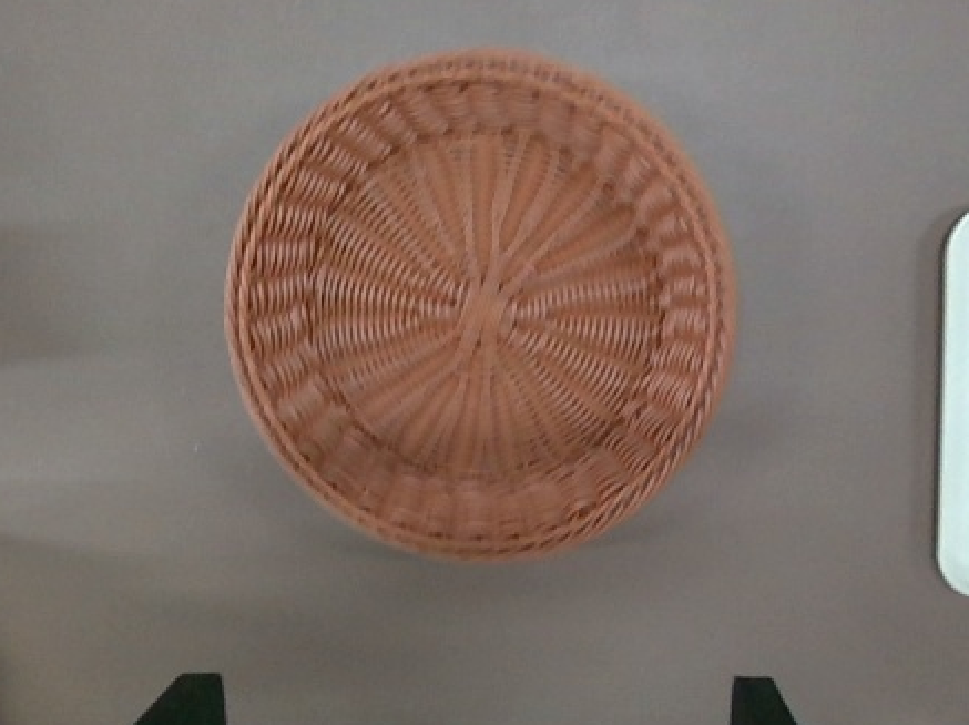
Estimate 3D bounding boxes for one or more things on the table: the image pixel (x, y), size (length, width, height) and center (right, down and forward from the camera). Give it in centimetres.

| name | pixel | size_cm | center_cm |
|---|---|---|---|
| round wicker basket | [480, 304] | [28.3, 28.1, 5.8] | [0.0, -2.8, 52.4] |

